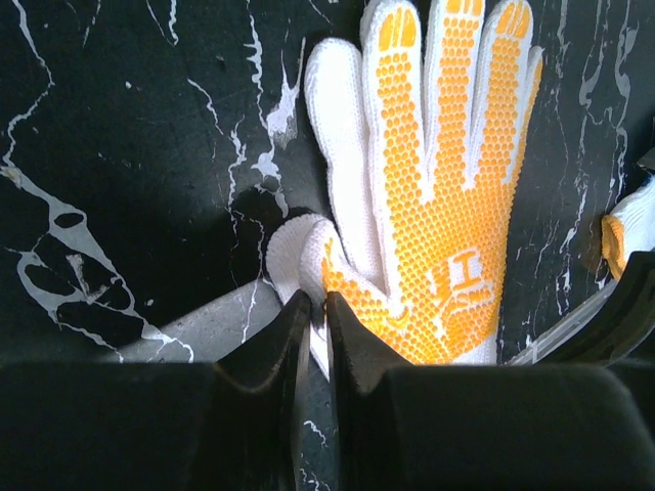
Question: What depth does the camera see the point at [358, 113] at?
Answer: 15.3 cm

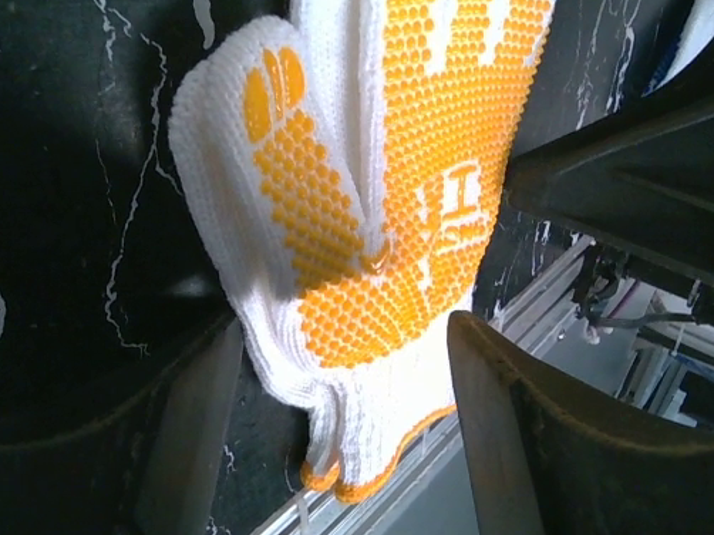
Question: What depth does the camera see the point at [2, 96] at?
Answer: 8.7 cm

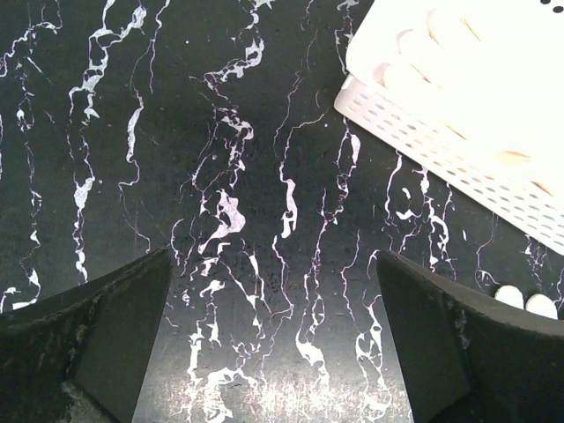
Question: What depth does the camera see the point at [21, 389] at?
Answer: 6.4 cm

